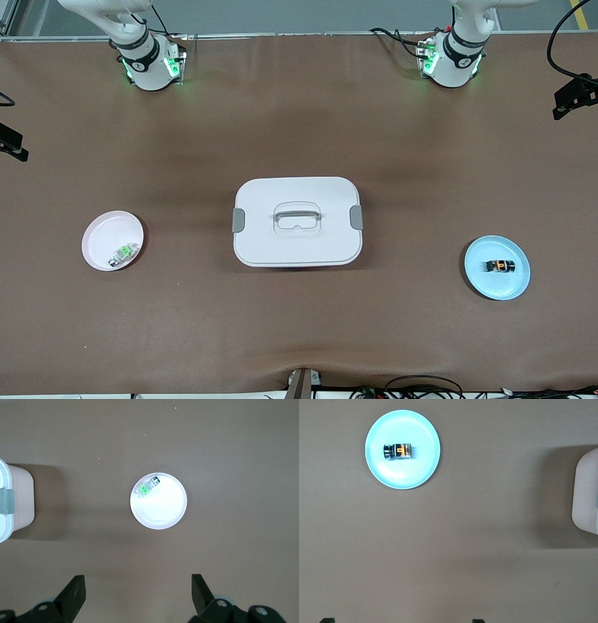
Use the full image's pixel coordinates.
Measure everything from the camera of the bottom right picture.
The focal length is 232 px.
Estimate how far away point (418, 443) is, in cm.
57.3
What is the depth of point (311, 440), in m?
0.589
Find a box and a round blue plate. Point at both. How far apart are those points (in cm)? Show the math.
Box: at (590, 494), depth ≈ 49.7 cm
Round blue plate: at (404, 474), depth ≈ 59.0 cm
Offset across the image ≈ 41.5 cm
Depth offset = 59.0 − 49.7 = 9.3 cm
Total distance = √(offset across the image² + depth offset²) = √(41.5² + 9.3²) = 42.5 cm
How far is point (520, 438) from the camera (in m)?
0.564
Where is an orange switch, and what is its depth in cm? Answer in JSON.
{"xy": [400, 451], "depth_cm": 54.9}
